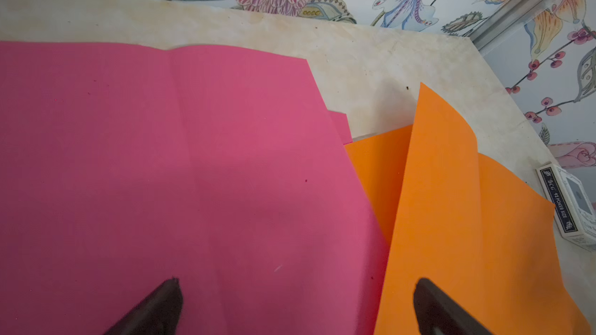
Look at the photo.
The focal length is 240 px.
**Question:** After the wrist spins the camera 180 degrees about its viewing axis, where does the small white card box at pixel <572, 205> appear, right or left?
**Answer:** Left

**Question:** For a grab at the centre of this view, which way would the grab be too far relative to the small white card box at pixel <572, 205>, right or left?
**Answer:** Left

